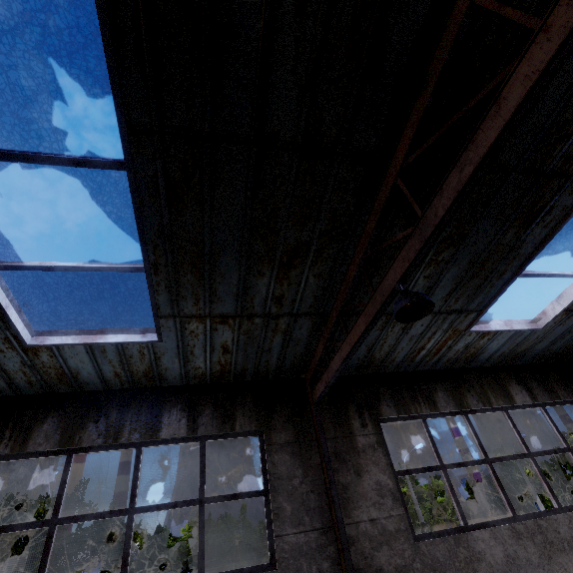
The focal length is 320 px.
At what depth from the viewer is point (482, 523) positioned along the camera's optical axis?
588 cm

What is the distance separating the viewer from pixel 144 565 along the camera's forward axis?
69.4 feet

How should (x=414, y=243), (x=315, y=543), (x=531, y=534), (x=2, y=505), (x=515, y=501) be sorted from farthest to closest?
(x=515, y=501) > (x=2, y=505) > (x=531, y=534) > (x=315, y=543) > (x=414, y=243)

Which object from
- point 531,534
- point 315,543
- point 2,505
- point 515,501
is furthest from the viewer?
point 515,501

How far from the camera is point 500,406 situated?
7561mm

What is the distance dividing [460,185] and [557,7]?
1.14m

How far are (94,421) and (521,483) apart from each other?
46349mm

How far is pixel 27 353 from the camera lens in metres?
5.02

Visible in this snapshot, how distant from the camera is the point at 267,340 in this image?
19.2ft

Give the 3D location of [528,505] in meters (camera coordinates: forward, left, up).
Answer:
(33.33, -25.28, -22.94)

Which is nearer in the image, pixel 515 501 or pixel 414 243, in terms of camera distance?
pixel 414 243

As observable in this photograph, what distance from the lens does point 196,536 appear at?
64.0 ft

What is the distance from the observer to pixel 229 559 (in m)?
19.3

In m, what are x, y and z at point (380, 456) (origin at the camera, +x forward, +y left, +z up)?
(6.25, -1.85, -3.35)

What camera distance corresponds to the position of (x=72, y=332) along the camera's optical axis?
16.6ft

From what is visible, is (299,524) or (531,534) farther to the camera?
(531,534)

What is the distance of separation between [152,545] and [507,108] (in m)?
27.9

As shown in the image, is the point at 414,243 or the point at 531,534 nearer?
the point at 414,243

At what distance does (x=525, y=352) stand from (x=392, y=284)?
659cm

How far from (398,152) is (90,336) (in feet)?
17.0

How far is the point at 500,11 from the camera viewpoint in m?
2.42

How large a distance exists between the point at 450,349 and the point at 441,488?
132 feet

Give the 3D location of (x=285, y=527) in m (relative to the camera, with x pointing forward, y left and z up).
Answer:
(5.22, 0.03, -4.00)
